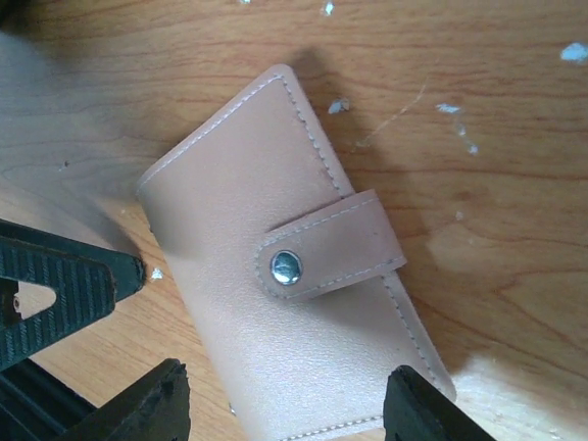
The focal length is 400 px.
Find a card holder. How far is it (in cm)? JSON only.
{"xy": [284, 259], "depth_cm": 11.4}
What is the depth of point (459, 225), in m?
0.105
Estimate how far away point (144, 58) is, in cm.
15.7
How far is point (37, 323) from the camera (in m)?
0.112
